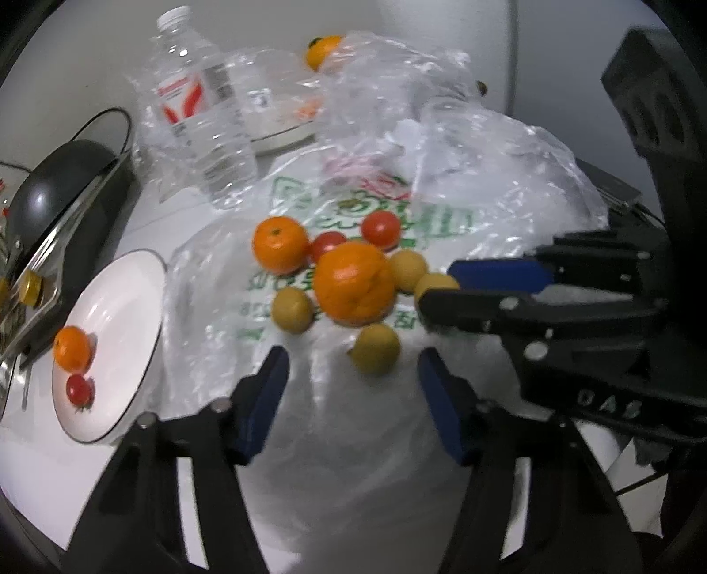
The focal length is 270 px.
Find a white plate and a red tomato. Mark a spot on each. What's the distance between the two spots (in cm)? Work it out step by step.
White plate: pixel (119, 309), depth ≈ 18.4 cm
Red tomato: pixel (381, 226), depth ≈ 17.6 cm
Offset in the image plane ≈ 24.6 cm
Depth offset = 18.4 − 17.6 = 0.8 cm
Straight-line distance = √(offset in the image plane² + depth offset²) = √(24.6² + 0.8²) = 24.6 cm
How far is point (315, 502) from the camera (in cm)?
9.7
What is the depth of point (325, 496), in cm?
9.9
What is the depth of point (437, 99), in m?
0.179
